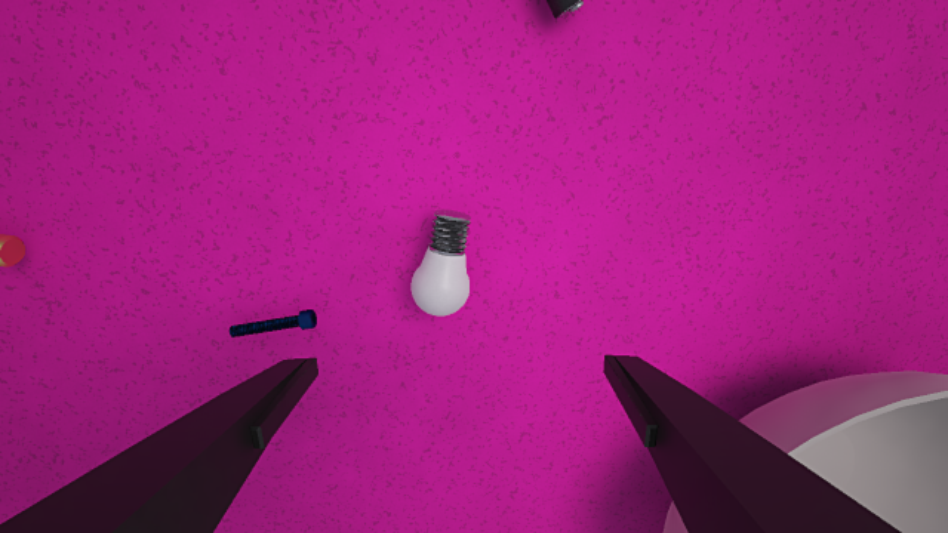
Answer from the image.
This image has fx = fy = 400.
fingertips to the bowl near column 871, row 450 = 25.2 cm.
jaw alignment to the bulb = 0.8 cm left, 1.1 cm up.
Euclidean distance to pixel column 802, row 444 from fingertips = 13.2 cm.
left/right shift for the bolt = 7.6 cm left.
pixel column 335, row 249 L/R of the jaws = Left.
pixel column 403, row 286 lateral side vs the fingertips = Left.
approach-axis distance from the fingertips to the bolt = 5.7 cm.
